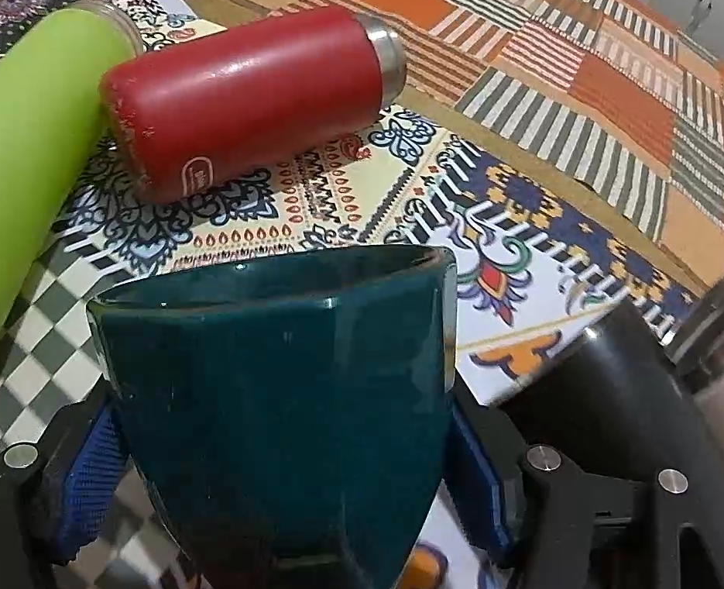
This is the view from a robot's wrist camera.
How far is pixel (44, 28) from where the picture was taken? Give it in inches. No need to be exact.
6 inches
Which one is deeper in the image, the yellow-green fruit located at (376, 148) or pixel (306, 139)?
not visible
